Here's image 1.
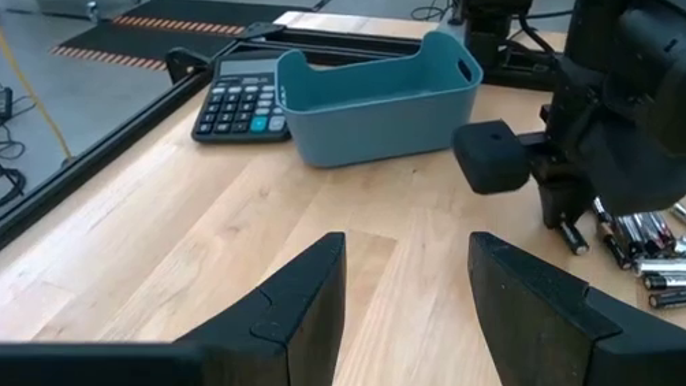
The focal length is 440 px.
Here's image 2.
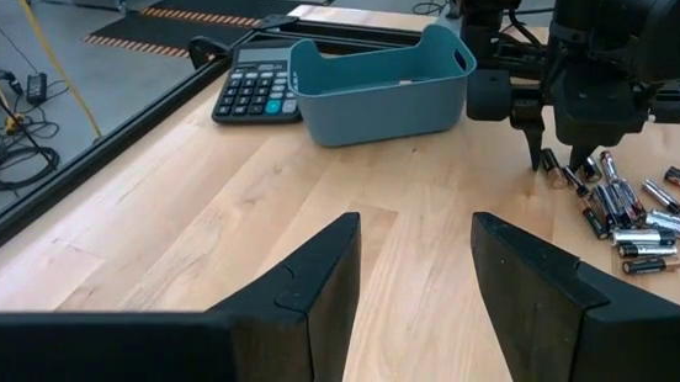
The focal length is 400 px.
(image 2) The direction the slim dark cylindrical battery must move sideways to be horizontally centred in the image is left.
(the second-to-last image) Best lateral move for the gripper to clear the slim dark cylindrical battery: left.
